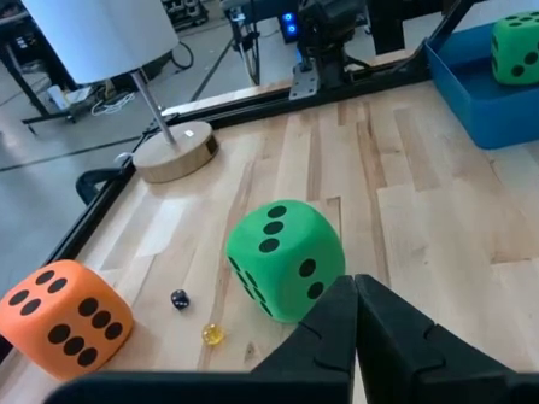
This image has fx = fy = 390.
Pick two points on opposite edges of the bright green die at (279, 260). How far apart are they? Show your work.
Physical span ≈ 9.1 cm
Opposite edges: (248, 292), (323, 217)
Span in the image = √((323 - 248)² + (292 - 217)²) = 106 px
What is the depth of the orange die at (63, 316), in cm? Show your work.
Physical span ≈ 10.5 cm
Opposite edges: (22, 281), (109, 357)
Span in the image = √((109 - 22)² + (357 - 281)²) = 116 px
Depth = focal length · physical span / span in the image = 390 · 10.5 / 116 = 35.3 cm
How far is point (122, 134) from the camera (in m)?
3.385
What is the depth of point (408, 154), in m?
0.504
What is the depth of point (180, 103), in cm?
343.4
